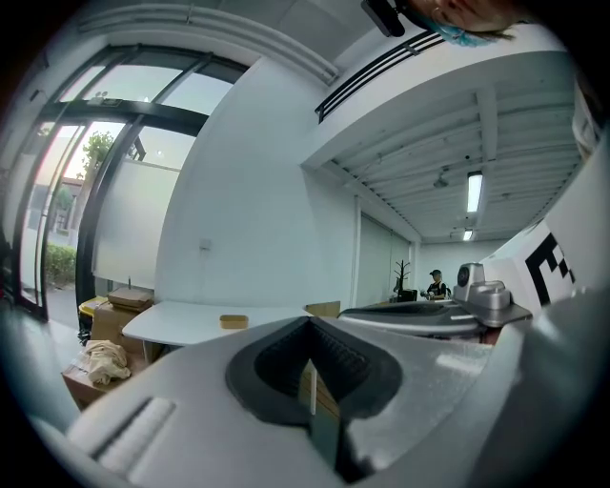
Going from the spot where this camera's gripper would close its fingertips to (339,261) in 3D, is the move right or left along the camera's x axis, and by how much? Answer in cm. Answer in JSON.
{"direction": "right", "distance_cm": 43.8}

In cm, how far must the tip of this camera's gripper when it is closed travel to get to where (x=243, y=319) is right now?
86.6

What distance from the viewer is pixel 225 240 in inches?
44.28

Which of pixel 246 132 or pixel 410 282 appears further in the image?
pixel 410 282

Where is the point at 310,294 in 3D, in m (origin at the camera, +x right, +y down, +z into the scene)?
(0.038, 0.552, 1.591)

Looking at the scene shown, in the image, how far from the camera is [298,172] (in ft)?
5.207

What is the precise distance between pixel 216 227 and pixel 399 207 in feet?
10.696

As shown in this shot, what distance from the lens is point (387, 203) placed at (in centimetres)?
265.7

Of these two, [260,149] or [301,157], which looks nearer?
[260,149]

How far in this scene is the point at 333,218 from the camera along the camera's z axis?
1.878m

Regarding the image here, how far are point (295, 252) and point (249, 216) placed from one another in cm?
59.4

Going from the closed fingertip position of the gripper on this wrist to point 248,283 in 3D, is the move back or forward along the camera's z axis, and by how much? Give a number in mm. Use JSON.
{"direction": "forward", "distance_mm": 1105}

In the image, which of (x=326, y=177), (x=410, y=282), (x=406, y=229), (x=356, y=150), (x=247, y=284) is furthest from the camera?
(x=410, y=282)

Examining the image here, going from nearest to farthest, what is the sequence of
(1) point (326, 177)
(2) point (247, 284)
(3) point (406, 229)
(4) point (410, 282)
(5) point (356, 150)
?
(2) point (247, 284) < (5) point (356, 150) < (1) point (326, 177) < (3) point (406, 229) < (4) point (410, 282)

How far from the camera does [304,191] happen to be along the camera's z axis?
162.2 centimetres

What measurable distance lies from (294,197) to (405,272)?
4.041m

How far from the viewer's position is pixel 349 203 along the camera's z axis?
6.932 ft

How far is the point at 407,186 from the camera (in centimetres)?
198.7

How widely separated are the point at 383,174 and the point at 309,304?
6.906 feet

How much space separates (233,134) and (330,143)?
0.991 metres

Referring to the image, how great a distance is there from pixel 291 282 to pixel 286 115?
213.5 cm

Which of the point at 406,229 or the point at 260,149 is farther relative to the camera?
the point at 406,229

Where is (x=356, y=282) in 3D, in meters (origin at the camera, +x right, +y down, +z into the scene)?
(0.752, 0.539, 2.058)

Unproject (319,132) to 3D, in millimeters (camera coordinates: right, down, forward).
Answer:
(146, -1307, 1370)

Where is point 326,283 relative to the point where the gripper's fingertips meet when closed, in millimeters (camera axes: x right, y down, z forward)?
(235, 405, 1633)

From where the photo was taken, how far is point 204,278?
1.005 m

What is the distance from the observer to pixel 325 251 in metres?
1.765
